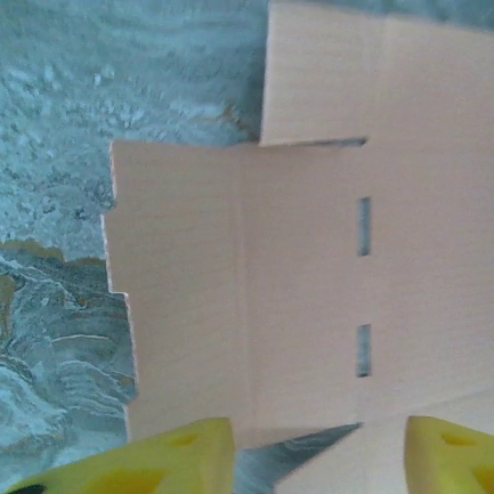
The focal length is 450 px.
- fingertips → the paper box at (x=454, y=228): 0.111 m.
